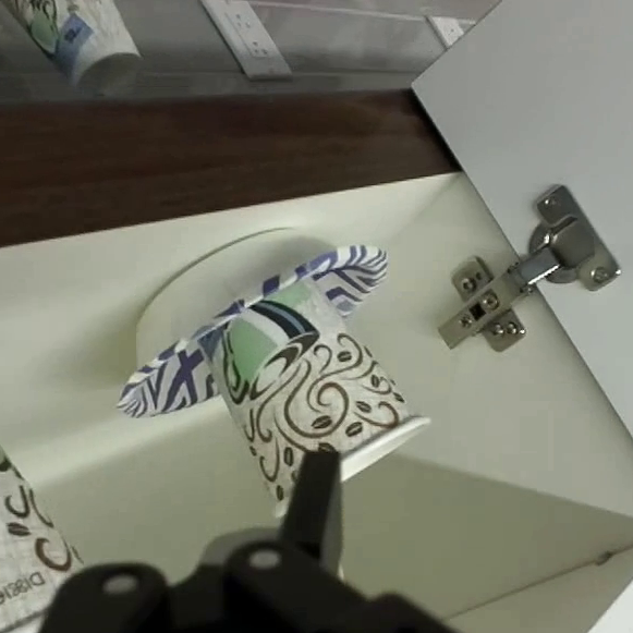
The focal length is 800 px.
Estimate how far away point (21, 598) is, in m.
0.212
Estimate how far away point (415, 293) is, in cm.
49.8
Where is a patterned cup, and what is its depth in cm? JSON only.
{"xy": [313, 396], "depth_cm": 35.2}
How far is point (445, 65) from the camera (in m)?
0.436
